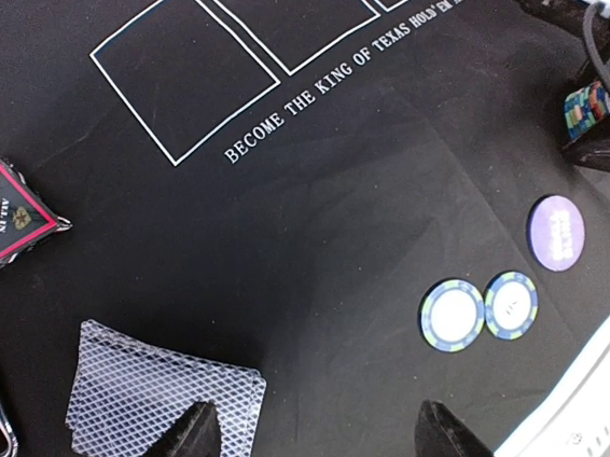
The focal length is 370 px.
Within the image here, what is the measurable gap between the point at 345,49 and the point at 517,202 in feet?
0.44

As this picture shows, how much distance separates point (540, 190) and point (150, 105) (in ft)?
0.76

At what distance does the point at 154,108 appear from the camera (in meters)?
0.18

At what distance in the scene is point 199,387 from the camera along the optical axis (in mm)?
150

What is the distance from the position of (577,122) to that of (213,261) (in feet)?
0.79

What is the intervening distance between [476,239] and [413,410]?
3.97 inches

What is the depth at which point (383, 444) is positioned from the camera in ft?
0.58

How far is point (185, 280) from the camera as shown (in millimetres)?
175

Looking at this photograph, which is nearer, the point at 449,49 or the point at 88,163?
the point at 88,163

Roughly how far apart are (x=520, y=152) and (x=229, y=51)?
0.591 ft

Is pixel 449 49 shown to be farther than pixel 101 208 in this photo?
Yes

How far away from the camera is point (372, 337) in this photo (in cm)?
18.0

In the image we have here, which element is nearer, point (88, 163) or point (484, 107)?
point (88, 163)

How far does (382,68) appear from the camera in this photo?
0.19 metres

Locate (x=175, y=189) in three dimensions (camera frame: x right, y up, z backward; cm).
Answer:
(-6.5, 2.0, -17.7)

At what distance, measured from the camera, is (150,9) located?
0.18 meters

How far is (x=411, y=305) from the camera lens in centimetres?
18.3

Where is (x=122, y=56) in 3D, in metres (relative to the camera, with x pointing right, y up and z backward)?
(-0.106, 0.099, -0.179)

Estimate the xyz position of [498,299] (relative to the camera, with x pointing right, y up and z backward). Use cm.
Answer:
(10.9, -4.0, -18.6)

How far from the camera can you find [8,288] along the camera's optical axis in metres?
0.17

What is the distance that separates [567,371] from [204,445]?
0.757ft
